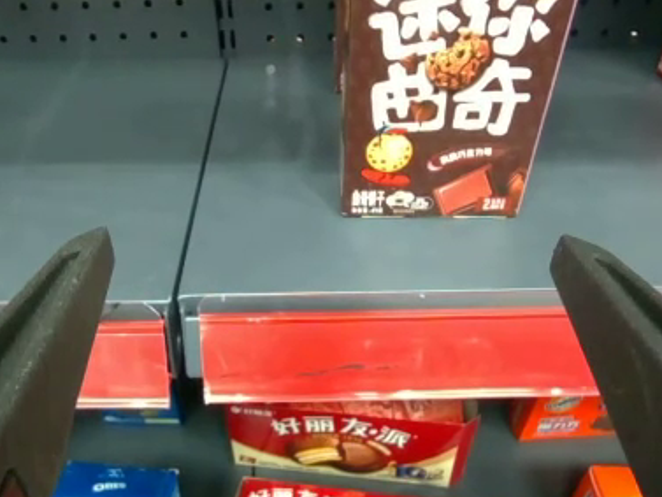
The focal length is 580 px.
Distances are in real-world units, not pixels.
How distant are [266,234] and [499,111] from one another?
12.4 centimetres

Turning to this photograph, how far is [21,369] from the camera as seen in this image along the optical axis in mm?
81

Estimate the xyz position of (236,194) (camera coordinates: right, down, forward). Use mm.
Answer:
(-53, -30, 318)

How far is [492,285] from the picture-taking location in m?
0.26

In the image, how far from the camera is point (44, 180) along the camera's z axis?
328 millimetres

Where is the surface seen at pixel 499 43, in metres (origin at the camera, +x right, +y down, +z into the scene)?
(0.070, -0.086, 0.249)

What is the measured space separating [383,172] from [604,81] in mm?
251

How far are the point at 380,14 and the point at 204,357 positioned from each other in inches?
6.41

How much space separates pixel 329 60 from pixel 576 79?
0.19m

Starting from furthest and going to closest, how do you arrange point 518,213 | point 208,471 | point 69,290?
point 208,471 → point 518,213 → point 69,290

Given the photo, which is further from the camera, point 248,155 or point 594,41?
point 594,41

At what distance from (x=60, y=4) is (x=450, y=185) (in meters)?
0.36

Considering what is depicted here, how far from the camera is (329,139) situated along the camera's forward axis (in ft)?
1.21

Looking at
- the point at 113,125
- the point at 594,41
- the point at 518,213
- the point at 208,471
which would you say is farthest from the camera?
the point at 208,471

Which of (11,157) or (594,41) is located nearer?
(11,157)

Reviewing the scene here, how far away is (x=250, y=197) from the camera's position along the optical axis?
1.035 ft

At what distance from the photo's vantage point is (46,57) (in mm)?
473

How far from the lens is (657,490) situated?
0.296 feet

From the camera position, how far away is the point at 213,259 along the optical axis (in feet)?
0.89

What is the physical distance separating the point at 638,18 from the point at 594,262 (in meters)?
0.47

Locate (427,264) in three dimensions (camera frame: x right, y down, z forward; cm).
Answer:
(4.4, 0.7, 27.0)

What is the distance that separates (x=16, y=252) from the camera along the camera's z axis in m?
0.28

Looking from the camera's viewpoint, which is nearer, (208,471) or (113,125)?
(113,125)
